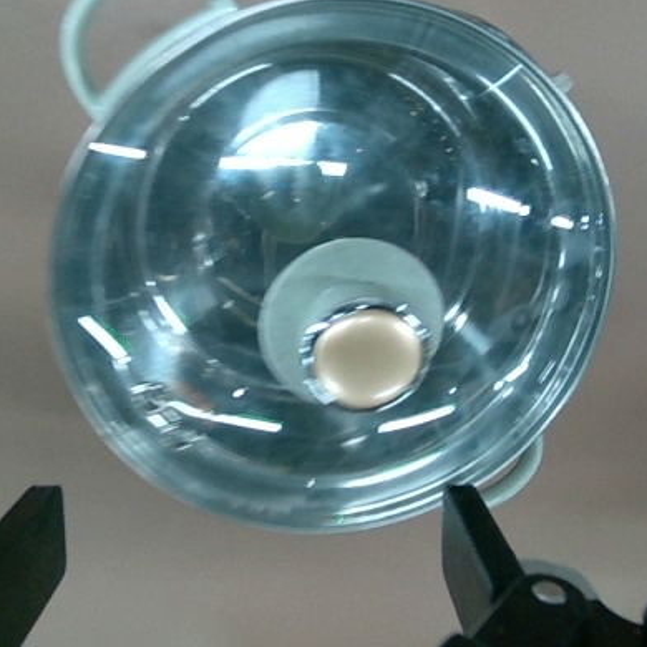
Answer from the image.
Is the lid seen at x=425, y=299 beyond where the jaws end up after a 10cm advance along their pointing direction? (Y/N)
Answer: N
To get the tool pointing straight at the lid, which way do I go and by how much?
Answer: 6.0cm right, then 3.8cm up
